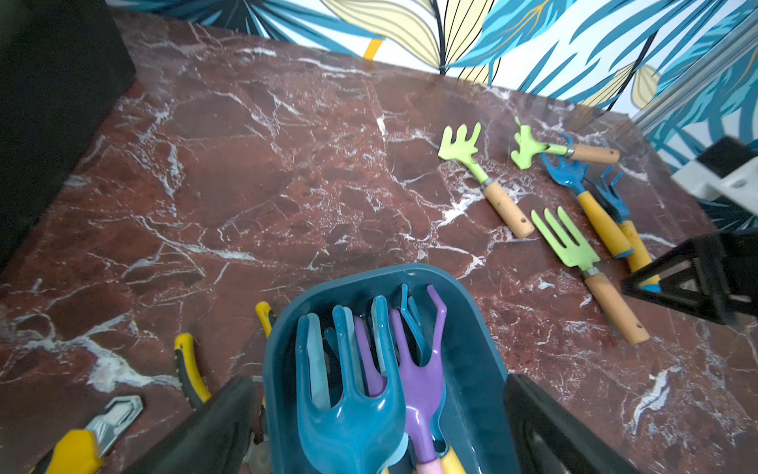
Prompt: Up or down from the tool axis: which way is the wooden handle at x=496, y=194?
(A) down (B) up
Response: A

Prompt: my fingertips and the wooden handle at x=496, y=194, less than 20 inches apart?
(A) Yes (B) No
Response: A

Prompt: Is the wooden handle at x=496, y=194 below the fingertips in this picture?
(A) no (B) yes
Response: A

